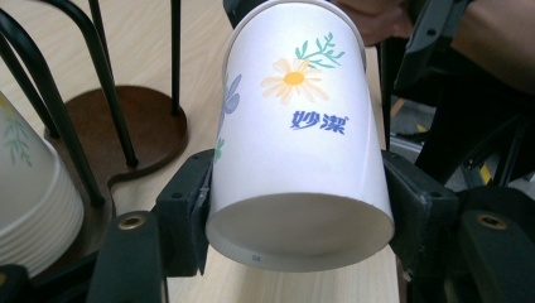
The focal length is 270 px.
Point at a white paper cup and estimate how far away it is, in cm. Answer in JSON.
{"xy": [299, 217], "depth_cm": 6.5}
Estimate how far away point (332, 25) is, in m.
0.092
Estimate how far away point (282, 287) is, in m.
0.179
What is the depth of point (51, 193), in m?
0.134
